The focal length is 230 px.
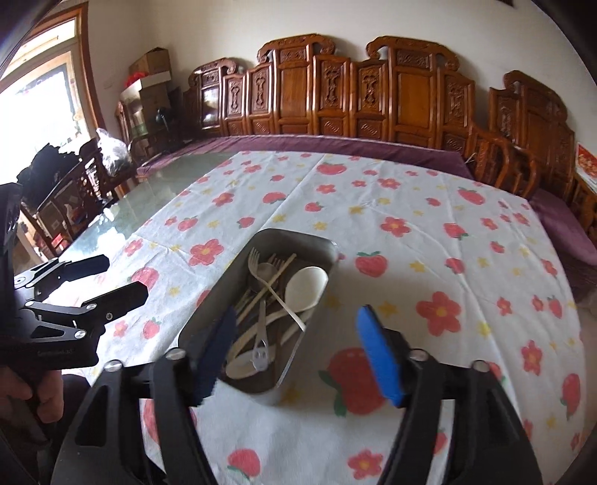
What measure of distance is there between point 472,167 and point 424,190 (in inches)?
26.35

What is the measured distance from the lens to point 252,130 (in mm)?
1395

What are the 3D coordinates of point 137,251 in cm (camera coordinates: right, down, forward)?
(-35.0, -0.1, 41.6)

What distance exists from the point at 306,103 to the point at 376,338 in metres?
1.414

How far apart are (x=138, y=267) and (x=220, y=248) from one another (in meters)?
0.185

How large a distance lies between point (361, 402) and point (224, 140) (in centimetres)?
159.9

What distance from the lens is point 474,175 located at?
2.510 ft

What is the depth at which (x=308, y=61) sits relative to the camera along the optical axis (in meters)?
1.010

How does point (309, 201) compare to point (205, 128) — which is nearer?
point (309, 201)

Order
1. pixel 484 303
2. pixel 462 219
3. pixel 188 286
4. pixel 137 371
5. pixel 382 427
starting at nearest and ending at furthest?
pixel 137 371
pixel 382 427
pixel 484 303
pixel 188 286
pixel 462 219

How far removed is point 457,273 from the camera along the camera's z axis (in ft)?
0.957

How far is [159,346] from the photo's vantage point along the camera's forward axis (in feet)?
0.837

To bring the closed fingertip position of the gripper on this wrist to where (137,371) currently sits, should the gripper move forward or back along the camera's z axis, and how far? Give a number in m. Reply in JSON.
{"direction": "back", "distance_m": 0.065}

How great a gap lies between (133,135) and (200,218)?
1.673 meters

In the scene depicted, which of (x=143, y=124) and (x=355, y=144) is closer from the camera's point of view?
(x=355, y=144)

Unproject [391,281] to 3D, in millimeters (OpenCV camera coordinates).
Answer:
(132, 42, 301)

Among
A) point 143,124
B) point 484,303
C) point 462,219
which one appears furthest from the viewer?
point 143,124

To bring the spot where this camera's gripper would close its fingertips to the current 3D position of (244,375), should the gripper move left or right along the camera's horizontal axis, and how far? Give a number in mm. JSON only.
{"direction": "left", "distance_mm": 55}

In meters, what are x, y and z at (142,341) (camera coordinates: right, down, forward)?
(-0.225, 0.131, 0.259)

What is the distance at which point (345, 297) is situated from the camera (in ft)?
0.961

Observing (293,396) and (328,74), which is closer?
(293,396)

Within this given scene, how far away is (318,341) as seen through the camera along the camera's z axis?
0.825ft

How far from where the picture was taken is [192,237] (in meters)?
0.424

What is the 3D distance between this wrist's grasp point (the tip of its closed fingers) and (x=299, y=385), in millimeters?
136

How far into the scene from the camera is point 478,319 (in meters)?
0.231

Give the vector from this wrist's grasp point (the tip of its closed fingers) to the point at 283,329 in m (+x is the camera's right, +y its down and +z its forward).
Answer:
(-0.017, 0.055, 0.131)

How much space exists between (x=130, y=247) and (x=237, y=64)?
1.522m
